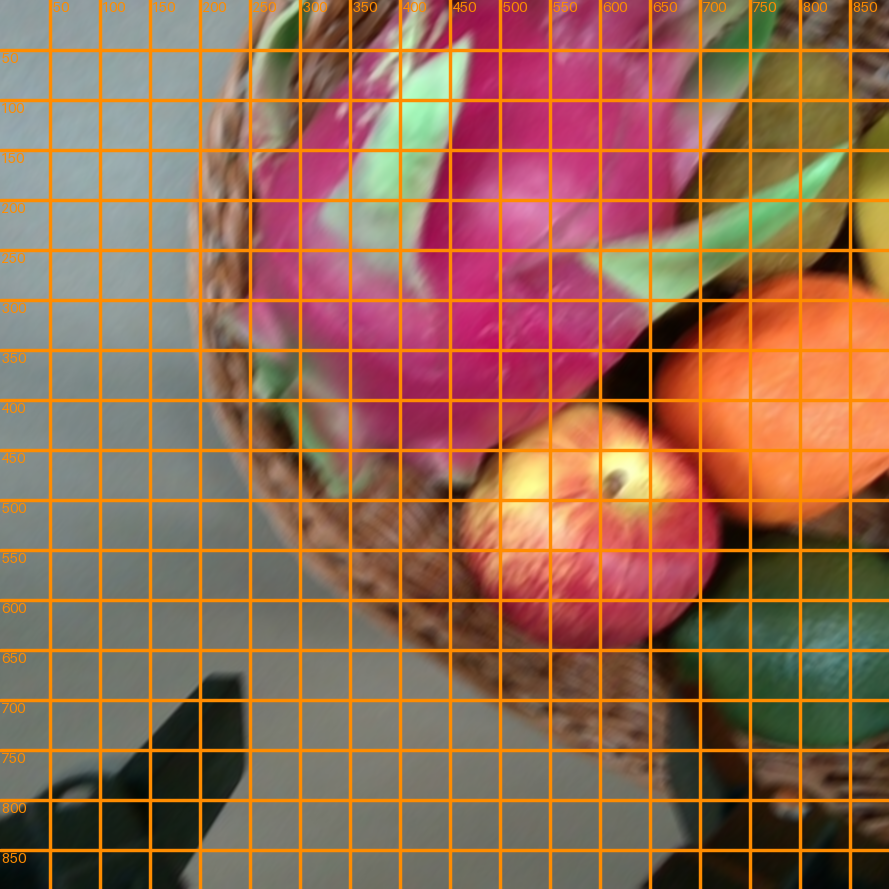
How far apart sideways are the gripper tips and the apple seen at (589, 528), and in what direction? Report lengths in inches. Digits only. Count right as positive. 1.3
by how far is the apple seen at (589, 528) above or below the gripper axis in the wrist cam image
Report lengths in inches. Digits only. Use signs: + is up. 1.6
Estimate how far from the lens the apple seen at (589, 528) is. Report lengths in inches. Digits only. 7.3
